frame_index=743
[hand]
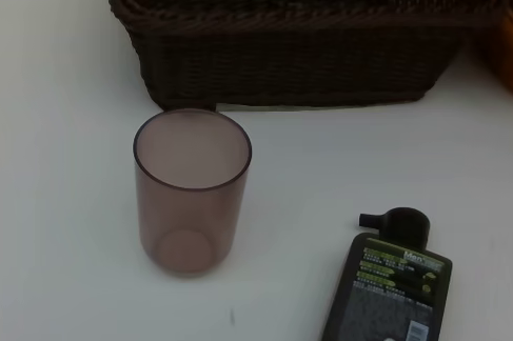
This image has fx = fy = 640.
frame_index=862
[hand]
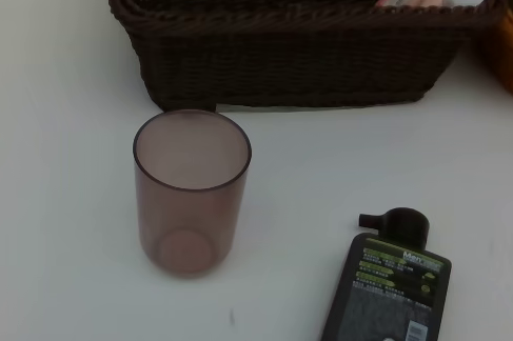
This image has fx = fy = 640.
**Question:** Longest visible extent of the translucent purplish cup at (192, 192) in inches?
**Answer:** 4.3 in

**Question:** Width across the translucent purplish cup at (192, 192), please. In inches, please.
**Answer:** 2.6 in

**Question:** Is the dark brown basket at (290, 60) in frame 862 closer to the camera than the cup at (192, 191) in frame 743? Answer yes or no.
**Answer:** no

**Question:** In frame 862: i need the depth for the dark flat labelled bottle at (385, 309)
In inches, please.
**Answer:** 15.3 in

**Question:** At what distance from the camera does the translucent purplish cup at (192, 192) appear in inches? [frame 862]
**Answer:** 13.9 in

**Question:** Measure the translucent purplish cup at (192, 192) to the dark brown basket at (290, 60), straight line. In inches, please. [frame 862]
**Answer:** 7.3 in

